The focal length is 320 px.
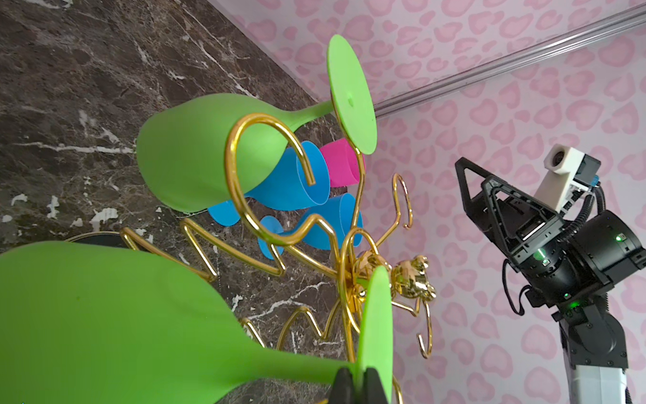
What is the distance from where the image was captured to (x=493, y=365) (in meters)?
0.737

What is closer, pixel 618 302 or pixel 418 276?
pixel 418 276

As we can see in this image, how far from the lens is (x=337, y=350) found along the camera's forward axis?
71.8 centimetres

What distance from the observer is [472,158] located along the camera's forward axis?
0.844 m

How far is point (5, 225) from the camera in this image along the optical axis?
0.304m

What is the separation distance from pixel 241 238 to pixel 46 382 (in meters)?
0.416

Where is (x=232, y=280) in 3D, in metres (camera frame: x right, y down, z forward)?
(-0.133, 0.111, 0.504)

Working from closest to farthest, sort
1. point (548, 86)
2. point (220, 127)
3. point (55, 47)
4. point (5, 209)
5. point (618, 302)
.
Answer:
point (220, 127), point (5, 209), point (55, 47), point (618, 302), point (548, 86)

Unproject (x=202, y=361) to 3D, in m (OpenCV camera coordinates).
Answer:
(-0.046, 0.057, 0.129)

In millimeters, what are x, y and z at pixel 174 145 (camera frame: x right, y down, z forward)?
(-107, -38, 247)

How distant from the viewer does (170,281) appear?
143mm

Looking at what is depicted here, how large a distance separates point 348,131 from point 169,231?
12.76 inches

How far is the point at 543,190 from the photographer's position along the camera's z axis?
37.3 cm

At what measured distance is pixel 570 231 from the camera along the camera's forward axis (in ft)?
1.236

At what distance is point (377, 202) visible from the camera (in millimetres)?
966

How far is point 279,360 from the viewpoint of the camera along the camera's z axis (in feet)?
0.409

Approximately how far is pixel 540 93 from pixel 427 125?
0.973 ft

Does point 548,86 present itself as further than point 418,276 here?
Yes

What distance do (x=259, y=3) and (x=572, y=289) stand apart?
688 mm

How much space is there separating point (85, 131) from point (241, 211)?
1.150ft

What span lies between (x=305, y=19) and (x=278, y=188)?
0.424m

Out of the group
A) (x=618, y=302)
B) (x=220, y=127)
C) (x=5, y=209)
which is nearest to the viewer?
(x=220, y=127)
